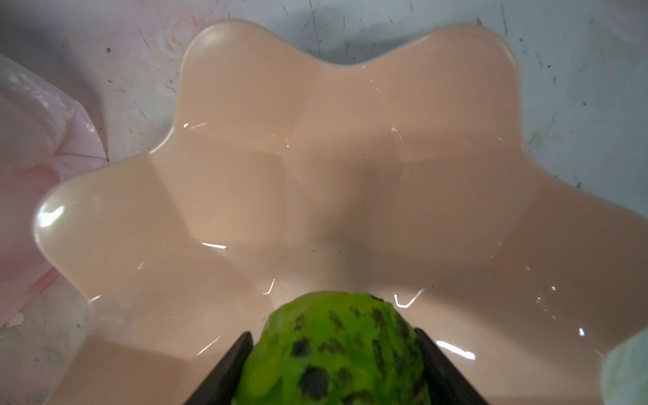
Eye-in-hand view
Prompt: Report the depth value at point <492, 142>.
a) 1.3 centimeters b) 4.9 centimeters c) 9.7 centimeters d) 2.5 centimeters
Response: c

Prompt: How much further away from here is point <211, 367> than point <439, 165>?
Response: 2.4 centimeters

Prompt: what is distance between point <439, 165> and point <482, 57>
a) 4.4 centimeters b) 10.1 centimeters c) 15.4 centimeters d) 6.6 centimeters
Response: a

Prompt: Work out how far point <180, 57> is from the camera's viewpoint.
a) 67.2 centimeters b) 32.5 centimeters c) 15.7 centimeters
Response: c

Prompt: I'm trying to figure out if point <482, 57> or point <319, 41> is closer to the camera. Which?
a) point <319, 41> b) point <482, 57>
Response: b

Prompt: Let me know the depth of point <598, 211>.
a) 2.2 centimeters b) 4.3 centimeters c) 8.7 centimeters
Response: c

